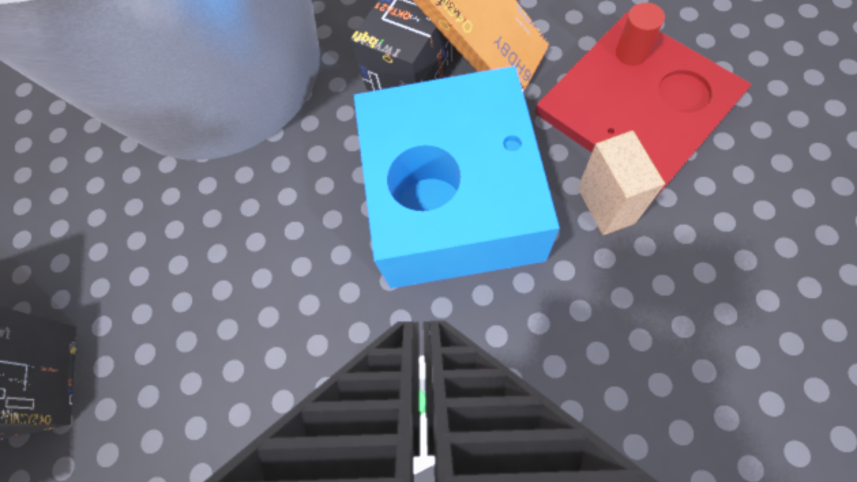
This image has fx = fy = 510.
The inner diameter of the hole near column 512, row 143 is 0.009 metres.
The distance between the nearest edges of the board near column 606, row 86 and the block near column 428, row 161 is 0.015 metres.
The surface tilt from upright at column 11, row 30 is 3°.
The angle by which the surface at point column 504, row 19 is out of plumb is 46°.
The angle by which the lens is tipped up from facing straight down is 21°.
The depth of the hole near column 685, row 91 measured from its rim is 0.004 metres.
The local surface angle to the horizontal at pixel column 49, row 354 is 90°.
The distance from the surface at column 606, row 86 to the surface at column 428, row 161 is 0.125 metres.
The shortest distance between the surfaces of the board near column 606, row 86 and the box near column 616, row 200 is 0.007 metres.
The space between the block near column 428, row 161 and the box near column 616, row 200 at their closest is 0.028 metres.
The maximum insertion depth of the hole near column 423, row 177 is 0.037 metres.
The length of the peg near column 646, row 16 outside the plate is 0.030 metres.
